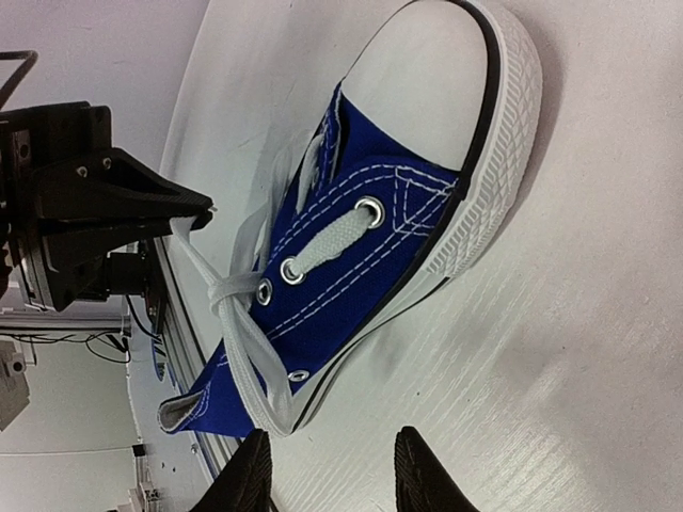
The offset in depth of the surface at (187,349) relative to the surface at (571,447) is 10.7 inches.
From the viewpoint of this photo, the surface at (524,224) is 4.4 inches away.
The surface at (401,287) lies at roughly 4.6 inches from the camera.
